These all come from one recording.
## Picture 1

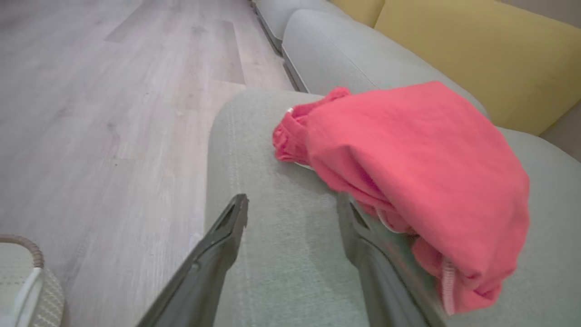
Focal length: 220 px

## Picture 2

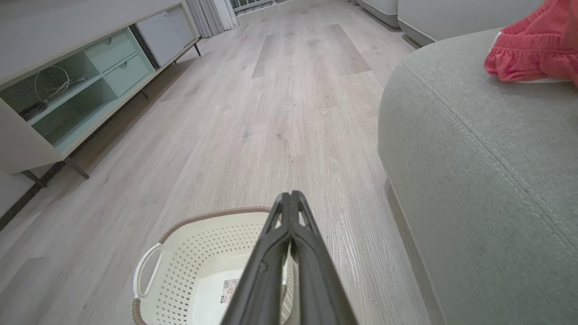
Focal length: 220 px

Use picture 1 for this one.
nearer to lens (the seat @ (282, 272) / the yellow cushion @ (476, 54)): the seat
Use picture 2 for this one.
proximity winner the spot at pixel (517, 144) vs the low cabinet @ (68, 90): the spot at pixel (517, 144)
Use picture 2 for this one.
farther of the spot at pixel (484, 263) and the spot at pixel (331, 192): the spot at pixel (331, 192)
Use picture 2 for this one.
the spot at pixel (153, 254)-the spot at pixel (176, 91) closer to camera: the spot at pixel (153, 254)
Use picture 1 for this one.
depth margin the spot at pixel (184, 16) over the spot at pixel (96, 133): 46 inches
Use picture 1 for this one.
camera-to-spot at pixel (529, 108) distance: 31 inches
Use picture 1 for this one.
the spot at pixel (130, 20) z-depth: 61 inches
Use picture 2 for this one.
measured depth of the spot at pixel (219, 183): 34 inches
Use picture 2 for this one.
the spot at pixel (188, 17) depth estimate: 90 inches
